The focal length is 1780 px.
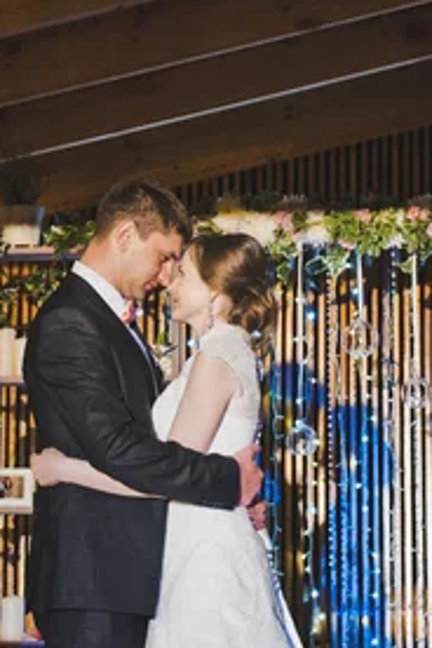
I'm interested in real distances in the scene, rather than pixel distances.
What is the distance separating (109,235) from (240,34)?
287 centimetres

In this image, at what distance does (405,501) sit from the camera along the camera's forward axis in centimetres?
776

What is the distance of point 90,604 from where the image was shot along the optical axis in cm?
397

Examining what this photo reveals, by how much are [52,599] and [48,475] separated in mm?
283

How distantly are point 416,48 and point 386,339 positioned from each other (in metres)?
1.31

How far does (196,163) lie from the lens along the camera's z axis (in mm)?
8056

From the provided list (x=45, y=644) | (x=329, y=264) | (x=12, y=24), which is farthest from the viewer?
(x=329, y=264)

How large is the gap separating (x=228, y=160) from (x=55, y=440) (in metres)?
4.11

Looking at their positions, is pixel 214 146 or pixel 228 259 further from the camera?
pixel 214 146

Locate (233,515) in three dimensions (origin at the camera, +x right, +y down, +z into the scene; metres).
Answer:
(0.04, 0.45, 4.20)

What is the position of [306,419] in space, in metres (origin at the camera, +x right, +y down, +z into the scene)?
(0.40, 0.42, 7.83)

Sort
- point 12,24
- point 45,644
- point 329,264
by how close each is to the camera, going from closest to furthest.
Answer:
point 45,644
point 12,24
point 329,264

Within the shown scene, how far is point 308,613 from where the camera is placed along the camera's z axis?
776 centimetres

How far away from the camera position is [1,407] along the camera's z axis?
799 cm

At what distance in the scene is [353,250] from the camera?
7.50 m

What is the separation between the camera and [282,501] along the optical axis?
782 centimetres

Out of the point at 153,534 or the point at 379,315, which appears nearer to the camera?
the point at 153,534

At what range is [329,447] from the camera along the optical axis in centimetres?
781

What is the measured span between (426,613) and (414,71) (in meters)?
2.39

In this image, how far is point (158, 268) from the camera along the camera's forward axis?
425 cm

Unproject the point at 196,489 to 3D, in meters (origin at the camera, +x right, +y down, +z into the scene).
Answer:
(-0.05, 0.38, 4.03)

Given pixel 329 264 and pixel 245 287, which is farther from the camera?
pixel 329 264

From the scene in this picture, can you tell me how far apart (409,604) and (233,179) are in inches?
83.1
